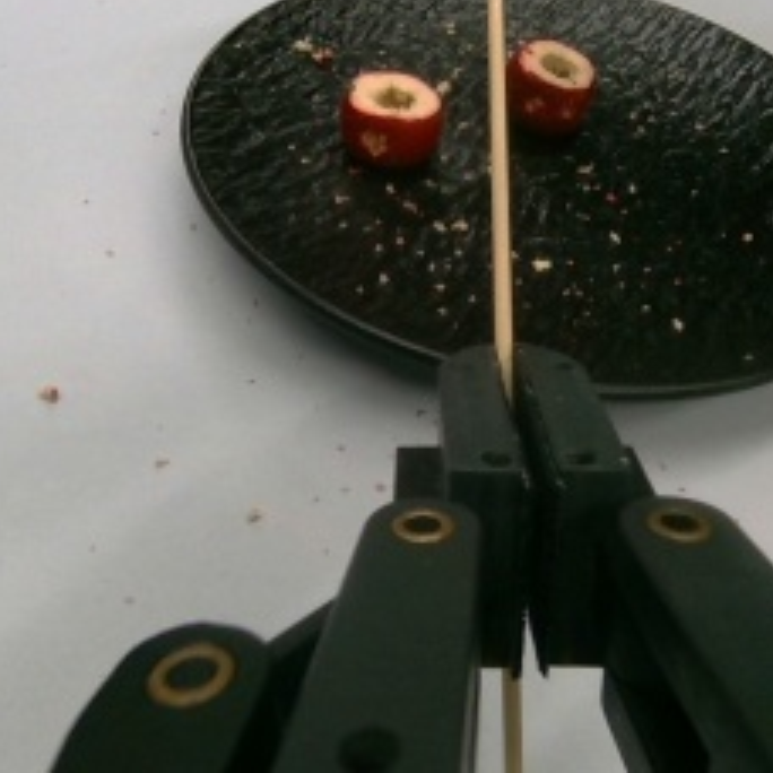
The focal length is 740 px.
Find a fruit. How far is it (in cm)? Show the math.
Position in the image: (388, 103)
Edge pixels: (340, 120), (442, 120)
Apparent span = 442 - 340 = 102 px
Actual span ≈ 2.9 cm
Distance = focal length · actual span / apparent span = 740 · 2.9 / 102 = 21.0 cm
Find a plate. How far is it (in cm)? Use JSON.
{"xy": [710, 228], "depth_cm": 21.3}
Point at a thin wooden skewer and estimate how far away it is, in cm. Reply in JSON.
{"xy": [503, 347], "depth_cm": 11.3}
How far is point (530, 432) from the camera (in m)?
0.088
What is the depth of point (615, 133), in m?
0.244
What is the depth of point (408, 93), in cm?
21.3
